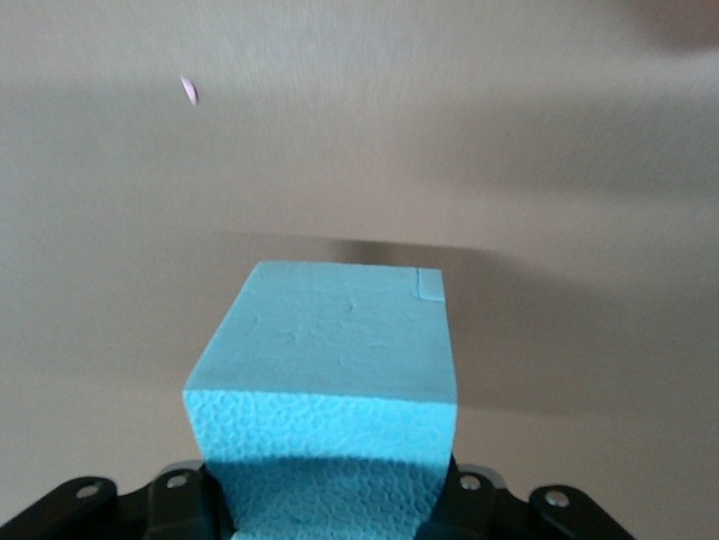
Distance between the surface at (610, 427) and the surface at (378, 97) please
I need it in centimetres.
Roughly 17.2 cm.
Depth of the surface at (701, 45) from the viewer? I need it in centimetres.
I'd estimate 14.8 cm.
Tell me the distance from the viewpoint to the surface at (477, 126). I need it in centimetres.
Approximately 17.1 cm.
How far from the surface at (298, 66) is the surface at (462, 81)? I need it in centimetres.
roughly 6.1 cm
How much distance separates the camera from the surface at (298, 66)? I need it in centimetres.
I'd estimate 17.6 cm.
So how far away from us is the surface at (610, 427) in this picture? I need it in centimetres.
20.4 cm from the camera.
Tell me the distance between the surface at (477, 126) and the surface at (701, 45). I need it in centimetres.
My estimate is 7.3 cm.
